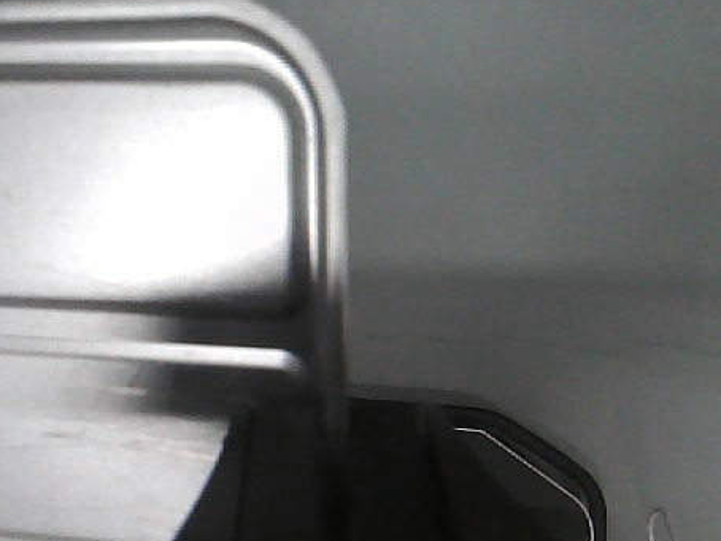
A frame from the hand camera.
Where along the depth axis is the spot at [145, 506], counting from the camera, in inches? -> 6.1 inches
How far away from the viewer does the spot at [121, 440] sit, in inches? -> 5.9 inches
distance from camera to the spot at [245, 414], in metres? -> 0.111 metres
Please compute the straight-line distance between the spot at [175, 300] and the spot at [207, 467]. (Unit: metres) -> 0.035 metres
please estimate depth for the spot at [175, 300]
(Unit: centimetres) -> 13.3 centimetres
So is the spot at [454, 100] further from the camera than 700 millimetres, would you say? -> yes
